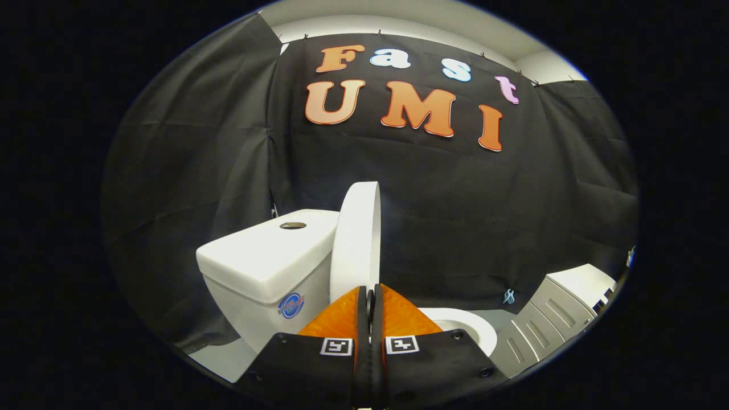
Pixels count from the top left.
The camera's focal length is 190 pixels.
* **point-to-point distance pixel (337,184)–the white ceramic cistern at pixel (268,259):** 0.87 meters
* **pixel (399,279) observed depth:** 1.12 meters
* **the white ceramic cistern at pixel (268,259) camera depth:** 0.19 meters
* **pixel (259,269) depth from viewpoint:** 0.16 meters
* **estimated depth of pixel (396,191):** 0.99 meters
